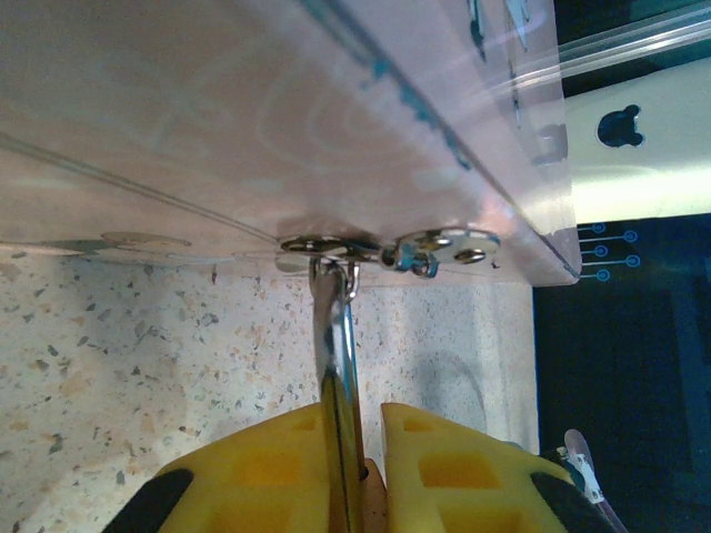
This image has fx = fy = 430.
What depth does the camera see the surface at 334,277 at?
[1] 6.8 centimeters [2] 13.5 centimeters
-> [1] 6.8 centimeters
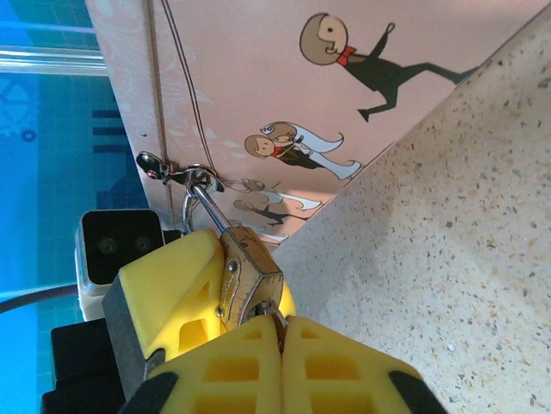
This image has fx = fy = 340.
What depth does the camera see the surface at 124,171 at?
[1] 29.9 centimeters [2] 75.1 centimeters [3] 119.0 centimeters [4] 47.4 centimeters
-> [2] 75.1 centimeters
